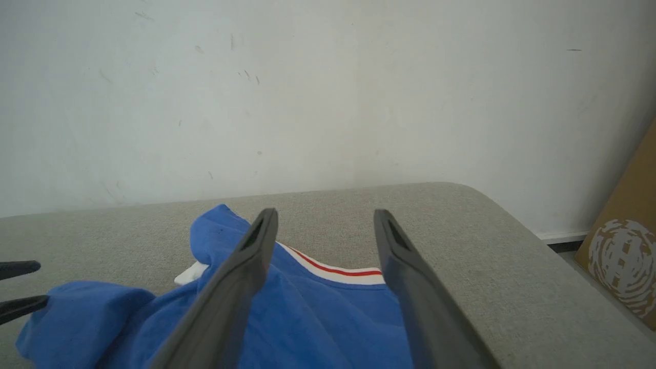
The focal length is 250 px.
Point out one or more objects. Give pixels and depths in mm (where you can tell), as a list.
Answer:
- white wall (307, 102): 508 mm
- brown cardboard sheet (625, 245)

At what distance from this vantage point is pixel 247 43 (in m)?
0.454

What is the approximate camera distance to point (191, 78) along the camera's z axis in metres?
0.479

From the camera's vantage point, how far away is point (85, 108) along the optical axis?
1.632 ft

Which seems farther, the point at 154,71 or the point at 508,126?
the point at 508,126

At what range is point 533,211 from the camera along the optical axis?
0.660 metres

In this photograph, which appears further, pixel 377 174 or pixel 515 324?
pixel 377 174

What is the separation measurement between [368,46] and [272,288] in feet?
1.432

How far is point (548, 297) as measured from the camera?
0.832 ft

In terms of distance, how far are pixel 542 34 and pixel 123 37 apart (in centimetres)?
76.5

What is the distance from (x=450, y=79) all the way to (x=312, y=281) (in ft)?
1.515

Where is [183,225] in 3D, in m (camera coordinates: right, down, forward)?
(-0.219, 0.064, 0.385)

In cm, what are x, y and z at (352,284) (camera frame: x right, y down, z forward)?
(2.6, 10.3, 26.0)

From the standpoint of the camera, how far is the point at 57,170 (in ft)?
1.846

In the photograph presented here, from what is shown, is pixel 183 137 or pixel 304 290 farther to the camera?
pixel 183 137

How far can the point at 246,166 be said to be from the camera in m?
0.573

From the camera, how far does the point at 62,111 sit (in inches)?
19.64

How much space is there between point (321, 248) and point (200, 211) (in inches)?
9.10
